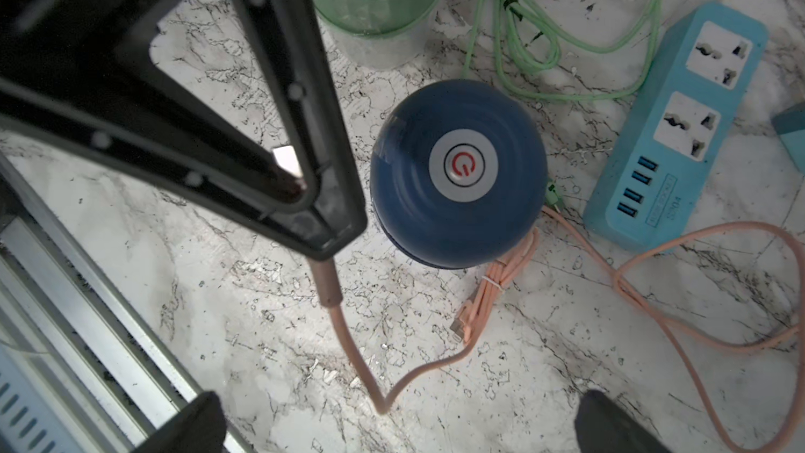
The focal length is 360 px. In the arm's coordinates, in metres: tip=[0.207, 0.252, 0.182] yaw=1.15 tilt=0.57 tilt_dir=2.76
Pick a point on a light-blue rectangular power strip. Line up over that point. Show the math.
Light-blue rectangular power strip: pixel (681, 131)
Where the gripper would land: (408, 311)
Gap right in the image: about 0.179 m
Gap up in the image: about 0.116 m
Image right, in the arm's axes = (cos(yaw), sin(yaw)) = (cos(1.15), sin(1.15)) = (0.408, 0.913)
Image up, in the arm's axes = (-sin(yaw), cos(yaw)) = (-0.913, 0.408)
Move = gap right * image right + gap up * image up = 0.179 * (0.408, 0.913) + 0.116 * (-0.913, 0.408) = (-0.033, 0.211) m
New position = tip + move = (0.207, 0.252) + (-0.033, 0.211) = (0.174, 0.463) m
Length of the move = sqrt((-0.033)^2 + 0.211^2) = 0.214 m
Already lined up (within 0.02 m)? 0.214 >= 0.02, so no
